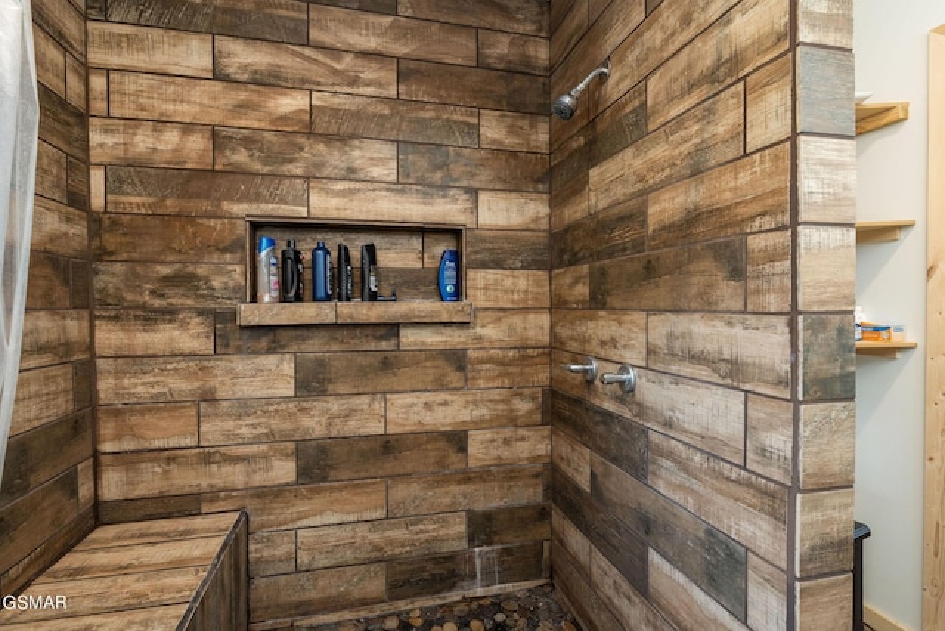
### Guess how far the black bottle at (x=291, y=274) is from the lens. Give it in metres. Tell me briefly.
The black bottle at (x=291, y=274) sits 1.686m from the camera.

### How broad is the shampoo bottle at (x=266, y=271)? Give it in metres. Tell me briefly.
The true width of the shampoo bottle at (x=266, y=271) is 0.069m.

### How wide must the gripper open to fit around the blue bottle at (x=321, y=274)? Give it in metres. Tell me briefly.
To grasp the blue bottle at (x=321, y=274), the gripper must open about 0.056m.

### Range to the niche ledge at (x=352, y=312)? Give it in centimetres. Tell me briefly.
Relative to the camera, the niche ledge at (x=352, y=312) sits at a depth of 171.0cm.

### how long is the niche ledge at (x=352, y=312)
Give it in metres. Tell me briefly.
The longest side of the niche ledge at (x=352, y=312) is approximately 0.733m.

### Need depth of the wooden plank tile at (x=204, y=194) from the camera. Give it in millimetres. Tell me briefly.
The wooden plank tile at (x=204, y=194) is at a depth of 1654mm.

